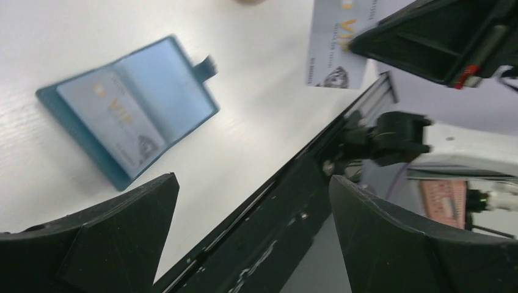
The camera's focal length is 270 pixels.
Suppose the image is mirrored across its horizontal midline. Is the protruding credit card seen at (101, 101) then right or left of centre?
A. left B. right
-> A. left
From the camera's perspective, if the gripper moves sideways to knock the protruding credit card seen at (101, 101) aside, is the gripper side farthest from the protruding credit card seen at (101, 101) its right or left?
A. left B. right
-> B. right
